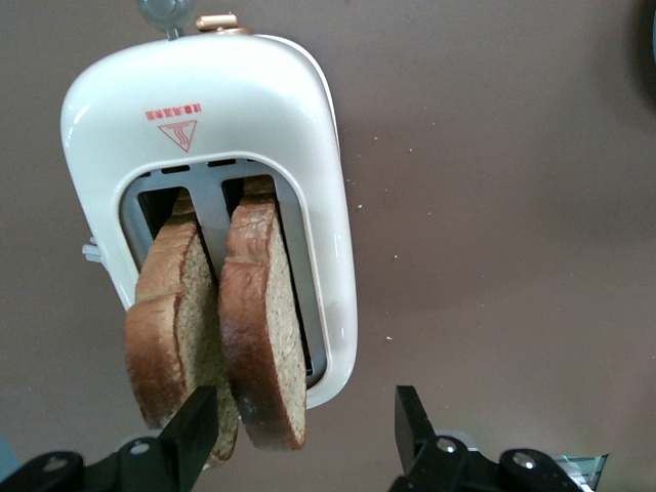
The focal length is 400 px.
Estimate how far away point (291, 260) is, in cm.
21.0
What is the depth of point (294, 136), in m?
0.178
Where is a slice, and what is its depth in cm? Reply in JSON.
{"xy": [263, 319], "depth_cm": 14.9}
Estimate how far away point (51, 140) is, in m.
0.329
